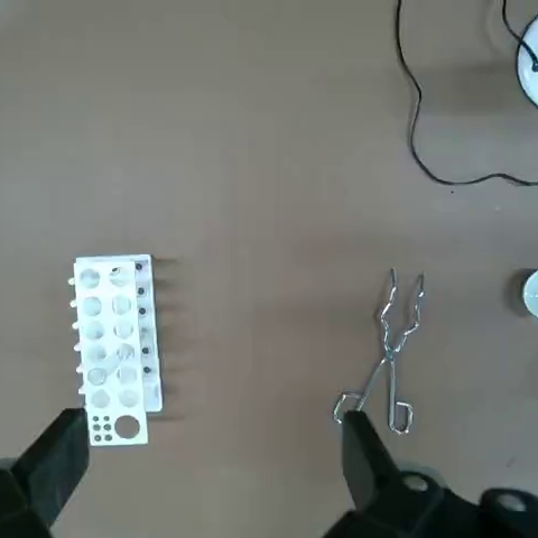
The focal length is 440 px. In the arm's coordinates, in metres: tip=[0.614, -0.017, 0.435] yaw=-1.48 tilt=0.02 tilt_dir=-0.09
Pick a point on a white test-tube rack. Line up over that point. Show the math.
White test-tube rack: at (112, 349)
Where the gripper would land: (239, 279)
Gap right in the image ≈ -0.146 m
Gap up in the image ≈ -0.071 m
Image right, in the arm's axes = (cos(yaw), sin(yaw)) = (cos(-1.48), sin(-1.48)) = (0.091, -0.996)
Image up, in the arm's axes = (-sin(yaw), cos(yaw)) = (0.996, 0.091)
Move = gap right × image right + gap up × image up = -0.146 × (0.091, -0.996) + (-0.071) × (0.996, 0.091) = (-0.084, 0.139) m
Goal = tip + move = (0.614, -0.017) + (-0.084, 0.139) = (0.530, 0.122) m
Length of the move = √((-0.084)² + 0.139²) = 0.162 m
Lined up to begin with (within 0.02 m)? 0.162 ≥ 0.02, so no
